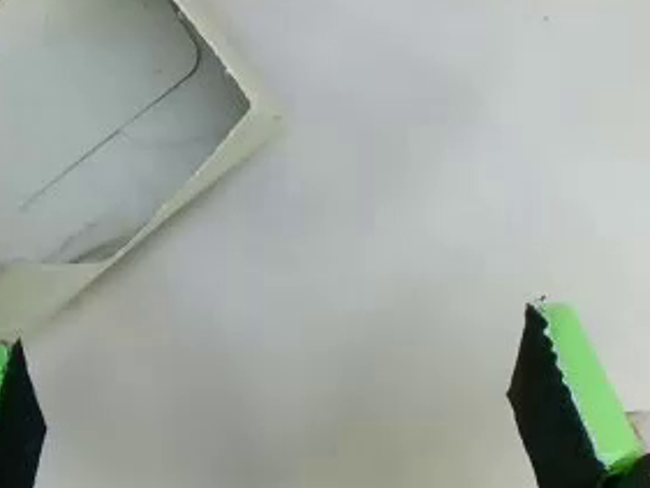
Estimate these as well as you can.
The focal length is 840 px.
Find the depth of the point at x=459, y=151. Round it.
0.24 m.
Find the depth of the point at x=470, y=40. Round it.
0.23 m.
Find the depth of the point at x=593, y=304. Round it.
0.24 m.
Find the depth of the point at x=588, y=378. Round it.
0.12 m.
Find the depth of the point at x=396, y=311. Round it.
0.24 m.
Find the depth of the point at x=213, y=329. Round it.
0.24 m.
